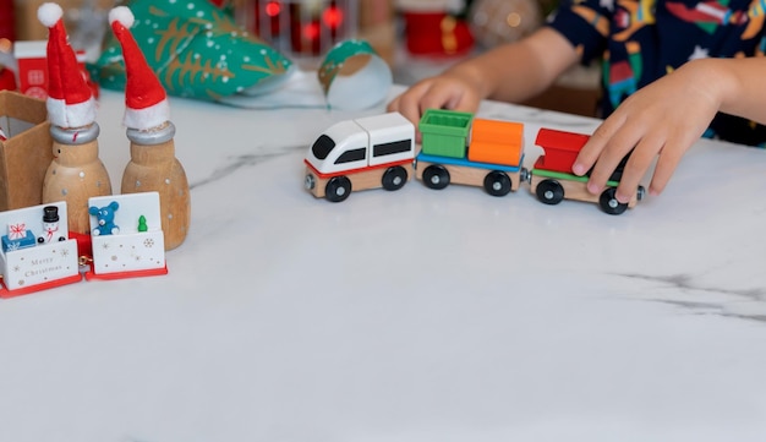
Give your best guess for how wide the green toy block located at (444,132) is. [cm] about 3.6cm
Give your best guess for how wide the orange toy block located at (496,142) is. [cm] about 4.0cm
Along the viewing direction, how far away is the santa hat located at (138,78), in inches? about 38.0in
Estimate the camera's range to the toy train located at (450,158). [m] about 1.127m
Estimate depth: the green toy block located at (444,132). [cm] about 112.1cm
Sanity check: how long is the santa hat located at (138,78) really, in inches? about 3.3in
